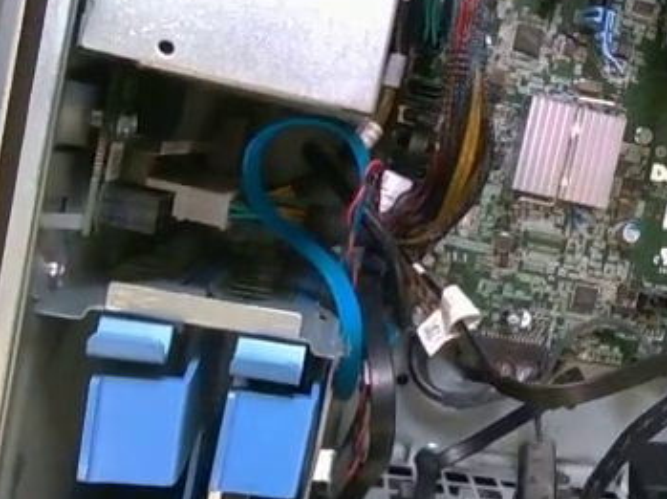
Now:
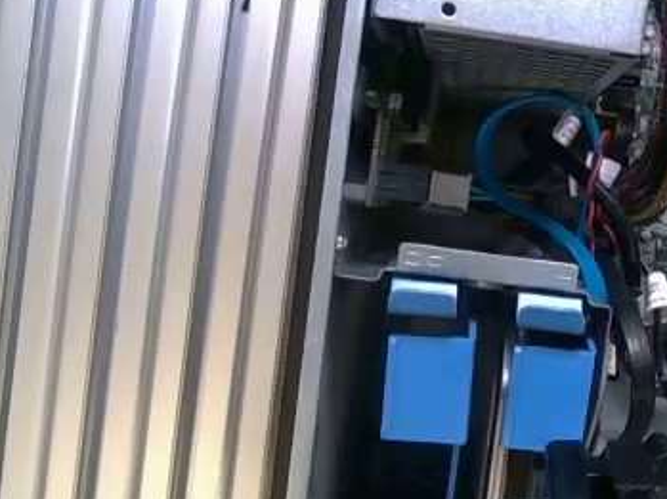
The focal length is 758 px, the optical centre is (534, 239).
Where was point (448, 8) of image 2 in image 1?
[165, 46]
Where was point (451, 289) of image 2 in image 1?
[164, 332]
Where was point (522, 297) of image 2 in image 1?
[242, 341]
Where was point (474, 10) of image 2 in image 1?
[195, 51]
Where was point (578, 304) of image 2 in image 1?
[299, 352]
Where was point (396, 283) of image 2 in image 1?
[104, 322]
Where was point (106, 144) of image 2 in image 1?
out of view
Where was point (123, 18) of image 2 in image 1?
out of view
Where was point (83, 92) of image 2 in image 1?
out of view
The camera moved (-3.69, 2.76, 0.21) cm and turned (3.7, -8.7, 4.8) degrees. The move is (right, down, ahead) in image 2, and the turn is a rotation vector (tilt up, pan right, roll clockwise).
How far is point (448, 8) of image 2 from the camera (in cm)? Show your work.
Match in image 1: (165, 46)
Lens distortion: small
Without the rotation = (165, 46) rotated by (-3.7, 8.7, -4.8) degrees = (291, 132)
Shift in x = 291 - 448 = -157 px
Pixels from centre = 291 - 534 = -243 px
Depth = (focal length · move right - pixels from centre · move ahead) / shift = (758 · (-3.69) - (-243) · 0.21) / (-157) = (-2797.02 - (-51.03)) / (-157) = -2745.99 / (-157) = 17.5 cm
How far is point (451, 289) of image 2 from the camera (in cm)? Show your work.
Match in image 1: (164, 332)
Lens distortion: small
Without the rotation = (164, 332) rotated by (-3.7, 8.7, -4.8) degrees = (305, 400)
Shift in x = 305 - 451 = -146 px
Pixels from centre = 305 - 534 = -229 px
Depth = (focal length · move right - pixels from centre · move ahead) / shift = (758 · (-3.69) - (-229) · 0.21) / (-146) = (-2797.02 - (-48.09)) / (-146) = -2748.93 / (-146) = 18.8 cm
